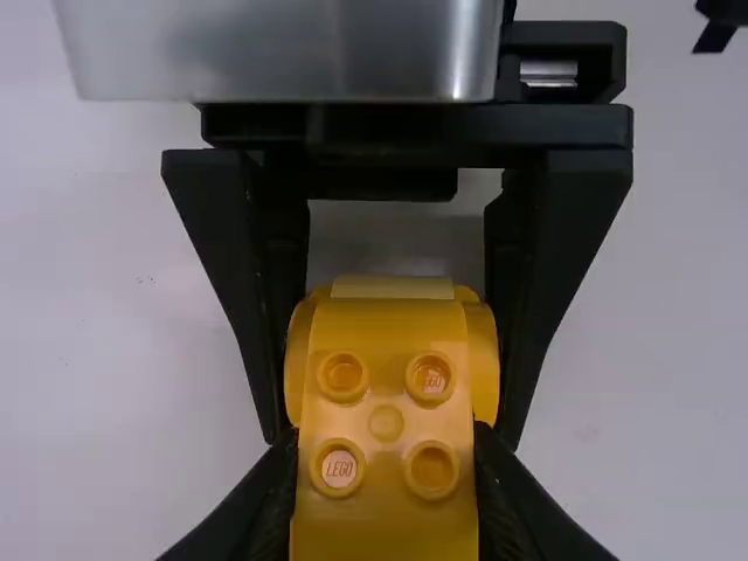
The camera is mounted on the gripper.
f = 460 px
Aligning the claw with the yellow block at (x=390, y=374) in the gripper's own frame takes 0.1 cm to the right and 1.9 cm up.
